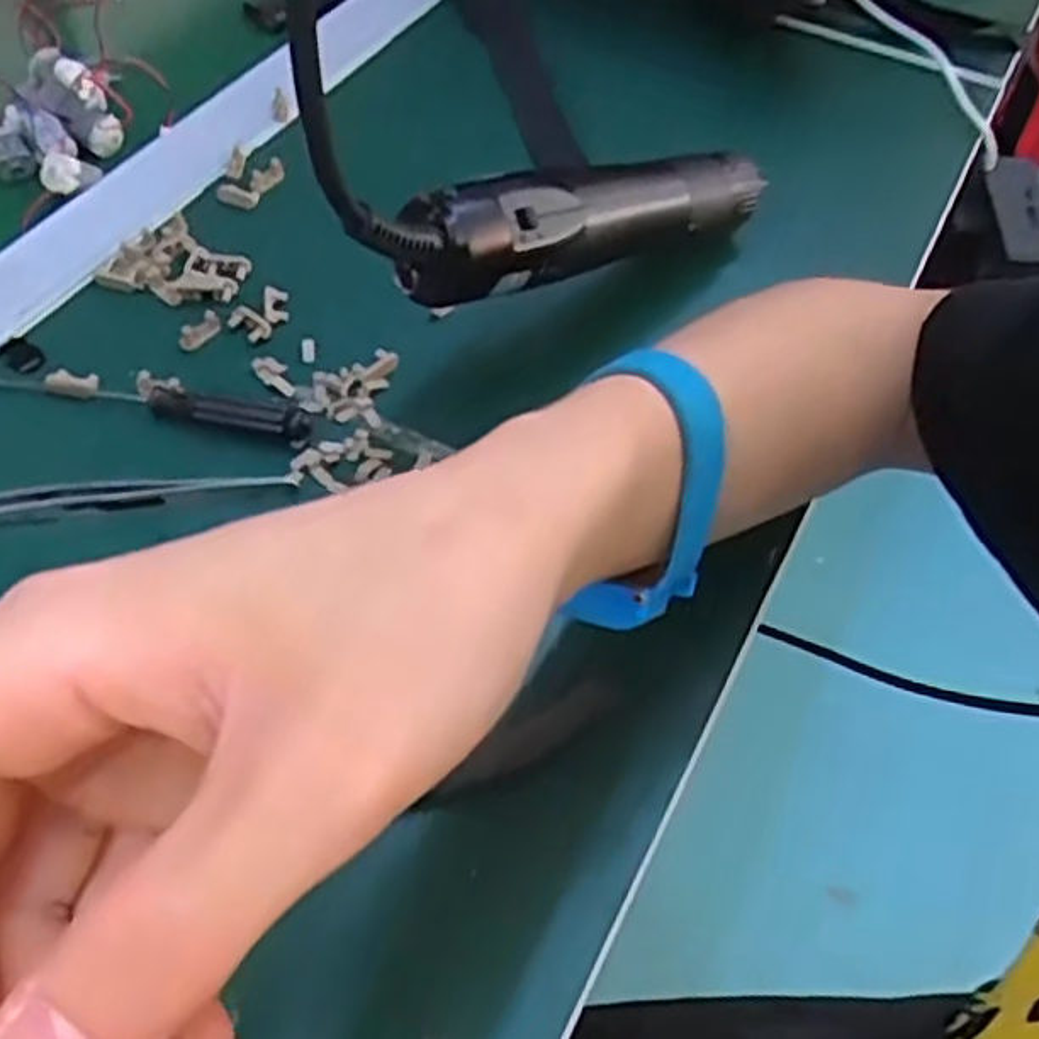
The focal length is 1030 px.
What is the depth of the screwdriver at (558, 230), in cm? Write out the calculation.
Edges: (389, 259), (762, 176)
True size across the view ≈ 14.0 cm
Size in pixels = √((762 - 389)² + (259 - 176)²) = 382 px
Distance = focal length × true size / size in pixels = 1030 × 14.0 / 382 = 37.7 cm
